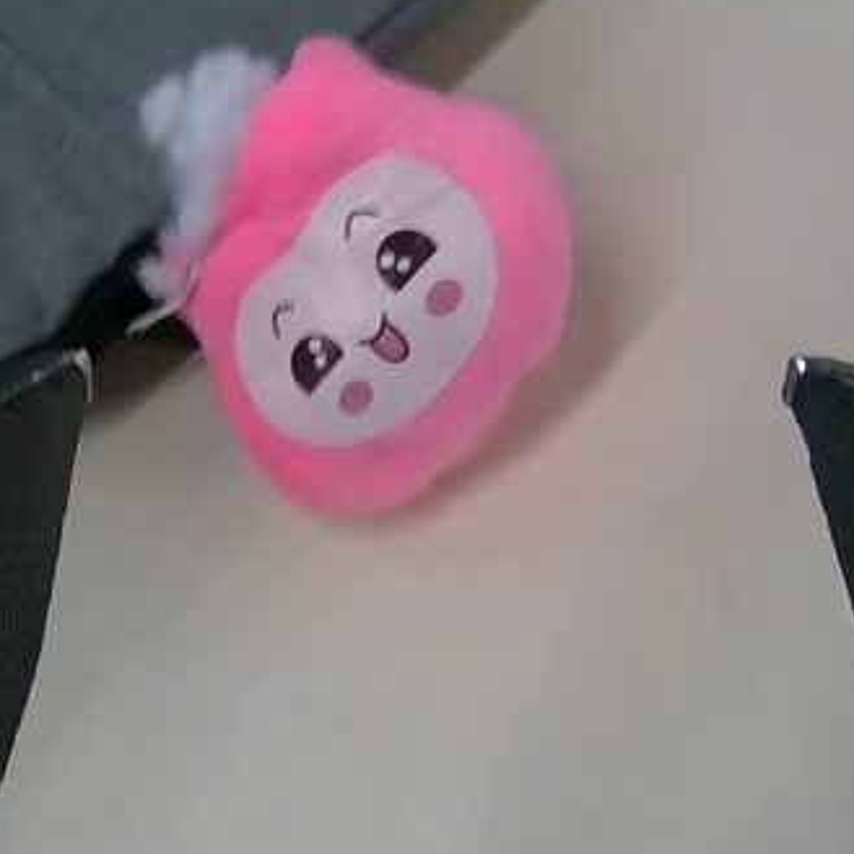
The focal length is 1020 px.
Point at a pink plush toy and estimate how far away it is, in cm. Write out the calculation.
Pixel: (367, 260)
Edge pixels: (204, 342), (532, 138)
Size in the image = √((532 - 204)² + (342 - 138)²) = 386 px
Actual size ≈ 8.1 cm
Distance = focal length × actual size / size in the image = 1020 × 8.1 / 386 = 21.4 cm
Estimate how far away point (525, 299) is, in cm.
20.2
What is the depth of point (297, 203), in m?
0.216
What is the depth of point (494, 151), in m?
0.206
